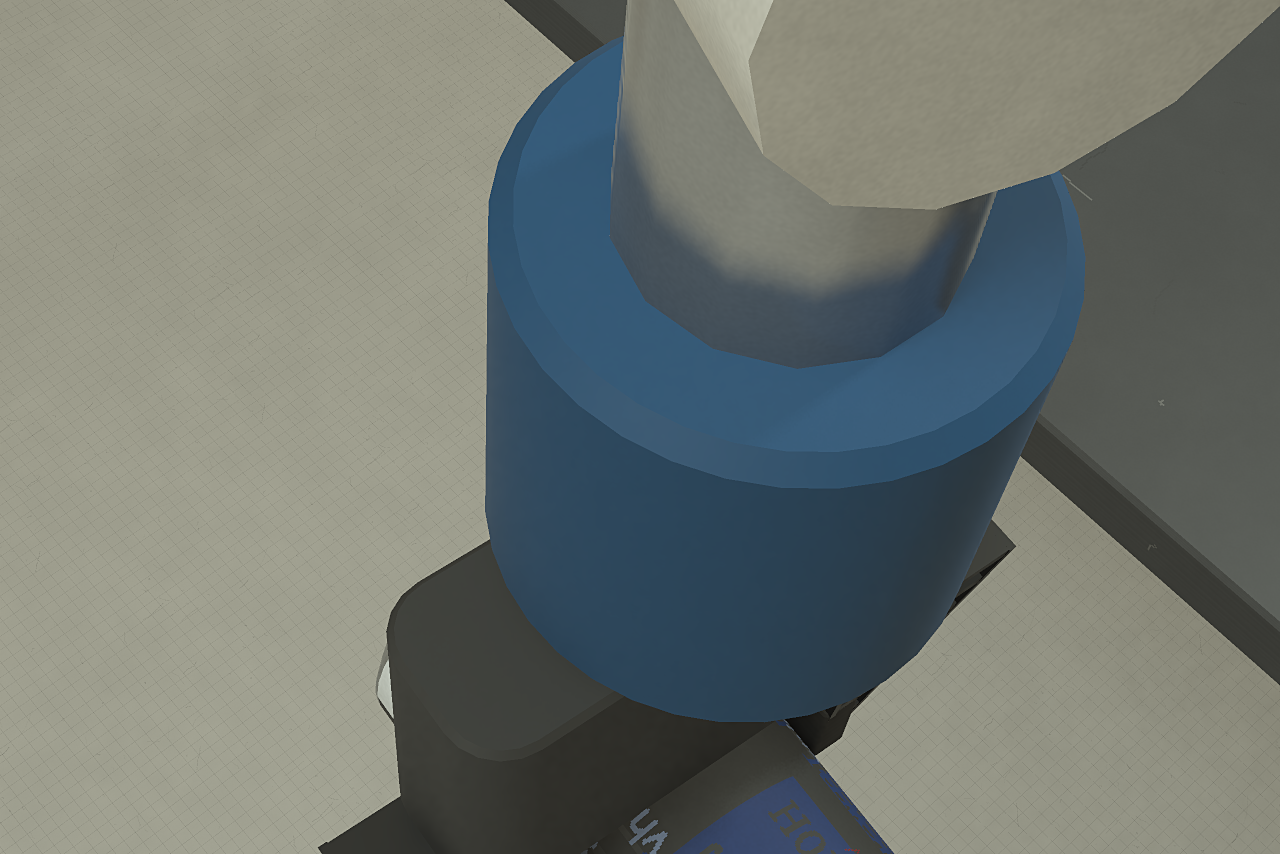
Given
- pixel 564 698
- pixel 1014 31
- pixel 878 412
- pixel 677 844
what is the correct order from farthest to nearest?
pixel 677 844
pixel 564 698
pixel 878 412
pixel 1014 31

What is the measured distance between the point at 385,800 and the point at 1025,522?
59.4 centimetres

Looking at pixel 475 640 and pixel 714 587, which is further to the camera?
pixel 475 640

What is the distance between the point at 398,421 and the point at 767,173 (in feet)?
5.067

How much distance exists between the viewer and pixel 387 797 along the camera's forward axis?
1542 millimetres

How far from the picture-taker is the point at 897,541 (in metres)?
0.238

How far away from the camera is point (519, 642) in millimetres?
285

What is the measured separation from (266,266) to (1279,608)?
127.5cm

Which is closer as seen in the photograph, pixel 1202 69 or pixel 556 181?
pixel 1202 69

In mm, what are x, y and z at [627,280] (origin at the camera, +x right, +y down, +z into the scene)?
(-1, -17, 232)

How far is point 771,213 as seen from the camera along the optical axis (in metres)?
0.205

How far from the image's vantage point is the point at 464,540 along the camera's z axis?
166.7 centimetres

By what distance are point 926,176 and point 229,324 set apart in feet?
5.389

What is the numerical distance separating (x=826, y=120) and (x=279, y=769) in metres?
1.445

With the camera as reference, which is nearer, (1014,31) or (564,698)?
(1014,31)

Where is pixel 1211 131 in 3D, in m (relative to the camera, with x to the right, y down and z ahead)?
(0.233, -0.120, 0.804)

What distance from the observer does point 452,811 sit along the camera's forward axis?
301 mm

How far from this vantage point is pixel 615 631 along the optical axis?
10.38 inches

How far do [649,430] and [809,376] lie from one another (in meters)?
0.020

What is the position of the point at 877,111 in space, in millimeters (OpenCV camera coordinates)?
(20, -27, 170)

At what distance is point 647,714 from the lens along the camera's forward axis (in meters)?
0.296

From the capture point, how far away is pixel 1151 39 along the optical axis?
0.178 m

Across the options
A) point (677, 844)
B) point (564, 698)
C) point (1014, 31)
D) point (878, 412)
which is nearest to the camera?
point (1014, 31)
